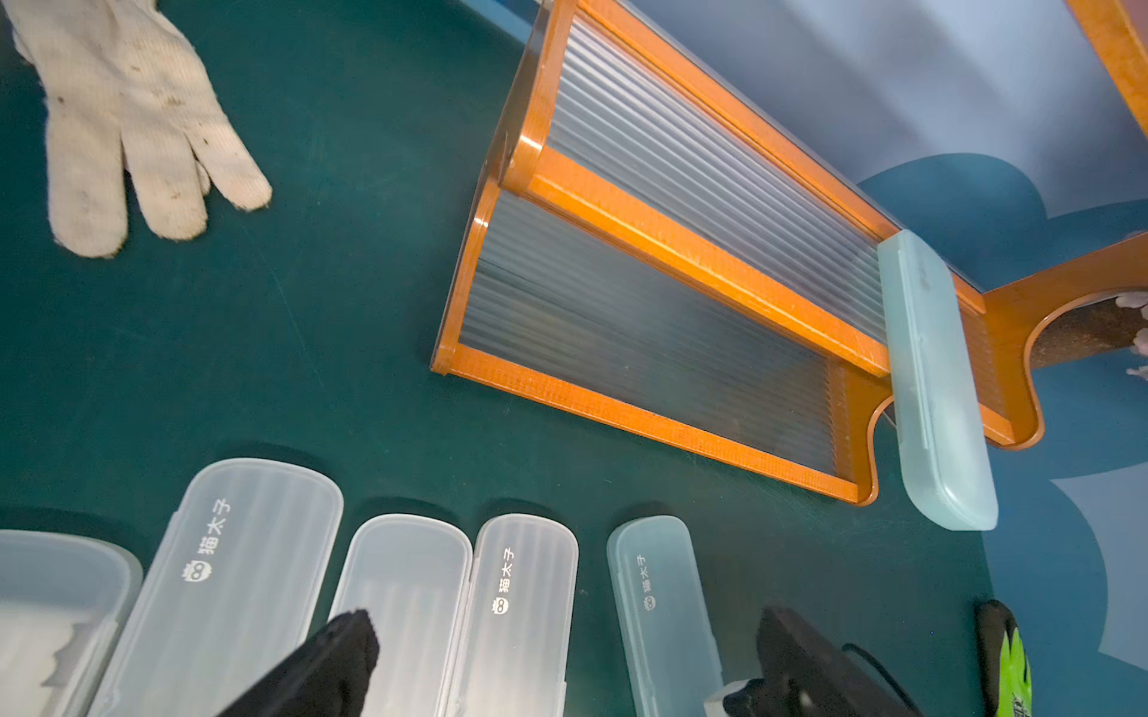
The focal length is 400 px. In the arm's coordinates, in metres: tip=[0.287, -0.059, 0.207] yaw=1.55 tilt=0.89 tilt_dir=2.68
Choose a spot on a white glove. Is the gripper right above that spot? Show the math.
White glove: at (124, 123)
Going straight down, the gripper lands at: (432, 561)
Error right in the picture: about -0.195 m
Error up in the picture: about 0.229 m
Picture right, in the arm's axes = (cos(yaw), sin(yaw)) = (cos(1.55), sin(1.55)) = (0.021, 1.000)
Picture up, in the arm's axes = (-sin(yaw), cos(yaw)) = (-1.000, 0.021)
Move = error right * picture right + error up * picture up = -0.195 * (0.021, 1.000) + 0.229 * (-1.000, 0.021) = (-0.233, -0.190) m
Target = tip + move = (0.287, -0.059) + (-0.233, -0.190) = (0.054, -0.249) m
Length of the move = sqrt((-0.233)^2 + (-0.190)^2) = 0.301 m
Lined up (within 0.02 m)? 0.301 >= 0.02, so no
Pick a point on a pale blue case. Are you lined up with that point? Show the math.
Pale blue case: at (938, 385)
Going straight down, the gripper lands at: (432, 561)
Error right in the picture: about 0.286 m
Error up in the picture: about 0.100 m
Picture right, in the arm's axes = (cos(yaw), sin(yaw)) = (cos(1.55), sin(1.55)) = (0.021, 1.000)
Picture up, in the arm's axes = (-sin(yaw), cos(yaw)) = (-1.000, 0.021)
Move = error right * picture right + error up * picture up = 0.286 * (0.021, 1.000) + 0.100 * (-1.000, 0.021) = (-0.094, 0.288) m
Target = tip + move = (0.287, -0.059) + (-0.094, 0.288) = (0.193, 0.229) m
Length of the move = sqrt((-0.094)^2 + 0.288^2) = 0.303 m
Lined up (within 0.02 m)? 0.303 >= 0.02, so no
